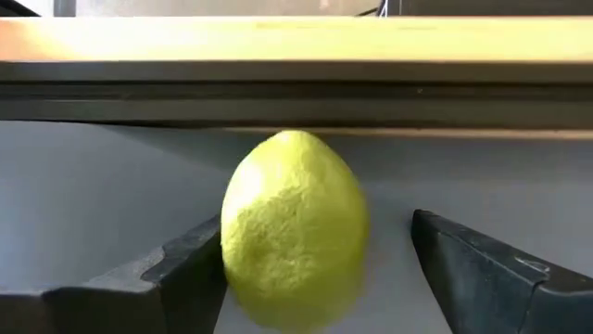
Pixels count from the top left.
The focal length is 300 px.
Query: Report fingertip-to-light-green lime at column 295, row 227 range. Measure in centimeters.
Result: 3.7
